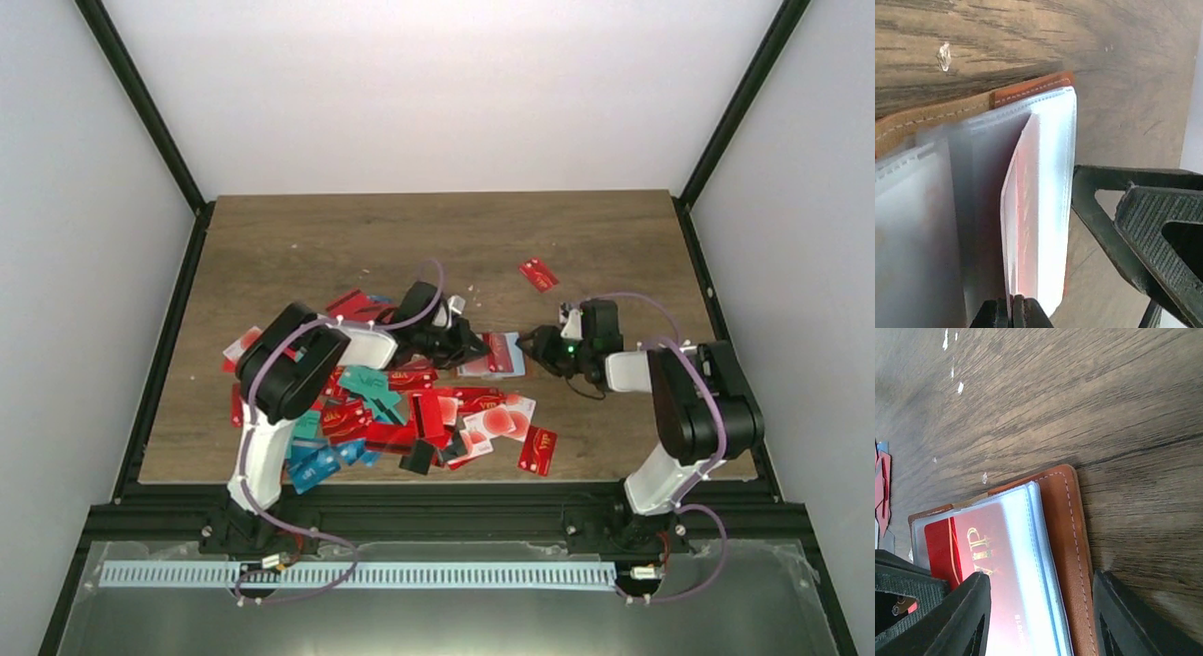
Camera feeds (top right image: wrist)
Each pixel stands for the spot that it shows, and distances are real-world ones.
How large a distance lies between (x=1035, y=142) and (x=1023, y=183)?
0.013m

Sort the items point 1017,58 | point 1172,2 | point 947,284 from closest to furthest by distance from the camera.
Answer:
point 947,284, point 1017,58, point 1172,2

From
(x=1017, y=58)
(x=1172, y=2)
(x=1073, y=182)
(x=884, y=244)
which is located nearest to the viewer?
(x=884, y=244)

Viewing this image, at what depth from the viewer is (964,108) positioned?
99 mm

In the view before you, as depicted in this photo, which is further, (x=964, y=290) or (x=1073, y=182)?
(x=1073, y=182)

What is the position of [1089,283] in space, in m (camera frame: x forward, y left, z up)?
(0.238, -0.031, -0.073)

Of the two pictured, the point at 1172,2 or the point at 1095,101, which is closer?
the point at 1095,101

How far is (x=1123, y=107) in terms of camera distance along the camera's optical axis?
9.39 inches

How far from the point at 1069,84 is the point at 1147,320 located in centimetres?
46.0

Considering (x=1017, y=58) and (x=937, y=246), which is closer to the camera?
(x=937, y=246)

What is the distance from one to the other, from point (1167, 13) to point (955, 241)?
0.889 feet

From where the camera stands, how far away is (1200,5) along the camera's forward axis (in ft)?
1.439

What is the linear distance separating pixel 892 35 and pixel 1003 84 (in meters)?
0.045

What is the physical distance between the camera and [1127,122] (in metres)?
0.252

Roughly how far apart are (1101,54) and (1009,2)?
84 mm

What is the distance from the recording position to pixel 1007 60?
117mm

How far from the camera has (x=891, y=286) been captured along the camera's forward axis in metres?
0.078

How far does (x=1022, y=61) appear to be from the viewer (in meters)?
0.125

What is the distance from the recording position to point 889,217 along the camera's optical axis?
0.075 metres

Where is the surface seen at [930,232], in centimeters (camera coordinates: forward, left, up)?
(8.7, 2.5, -1.6)

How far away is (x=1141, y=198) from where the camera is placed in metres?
0.129

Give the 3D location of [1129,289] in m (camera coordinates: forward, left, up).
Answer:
(0.359, -0.083, -0.116)

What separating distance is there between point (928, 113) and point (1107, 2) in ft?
0.426
